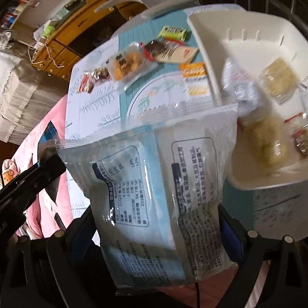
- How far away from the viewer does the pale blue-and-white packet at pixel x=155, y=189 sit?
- 0.078 m
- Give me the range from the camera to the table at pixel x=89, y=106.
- 0.355 m
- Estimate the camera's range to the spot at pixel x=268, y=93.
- 0.188 m
